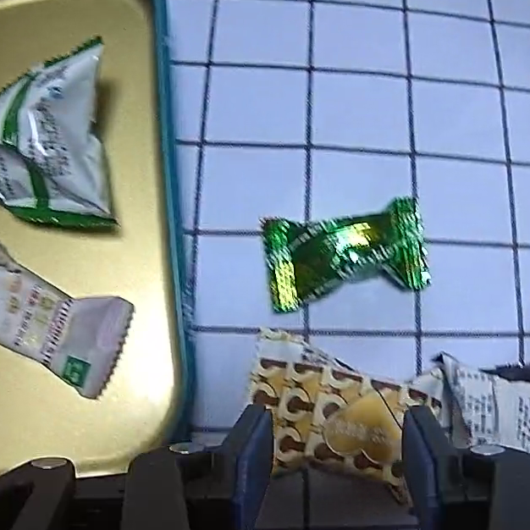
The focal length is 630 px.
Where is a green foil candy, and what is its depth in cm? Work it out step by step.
Position in the image: (346, 250)
Edges: (266, 268), (424, 242)
Span in the image = √((424 - 266)² + (268 - 242)²) = 160 px
Physical span ≈ 5.8 cm
Distance = focal length × physical span / span in the image = 630 × 5.8 / 160 = 22.8 cm
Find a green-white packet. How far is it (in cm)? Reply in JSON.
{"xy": [46, 149], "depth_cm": 19.0}
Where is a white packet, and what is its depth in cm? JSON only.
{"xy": [498, 412], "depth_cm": 20.7}
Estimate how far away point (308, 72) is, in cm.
24.8
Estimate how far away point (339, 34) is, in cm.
25.4
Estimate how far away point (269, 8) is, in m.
0.251
